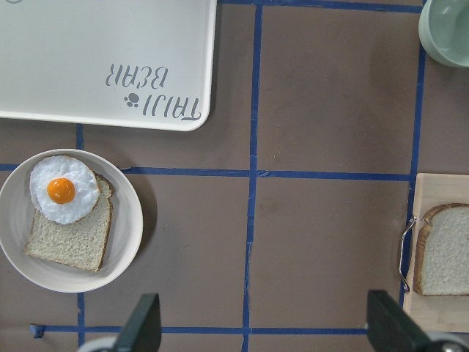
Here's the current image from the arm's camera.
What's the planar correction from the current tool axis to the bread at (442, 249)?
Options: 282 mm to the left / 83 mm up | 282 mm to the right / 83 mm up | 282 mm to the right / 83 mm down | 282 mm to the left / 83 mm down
282 mm to the right / 83 mm down
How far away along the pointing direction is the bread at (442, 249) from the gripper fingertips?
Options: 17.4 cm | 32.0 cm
32.0 cm
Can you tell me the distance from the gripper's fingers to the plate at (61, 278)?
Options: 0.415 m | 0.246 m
0.415 m
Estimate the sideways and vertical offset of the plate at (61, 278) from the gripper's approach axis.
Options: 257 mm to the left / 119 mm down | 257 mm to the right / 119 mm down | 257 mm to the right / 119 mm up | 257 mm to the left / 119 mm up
257 mm to the left / 119 mm down
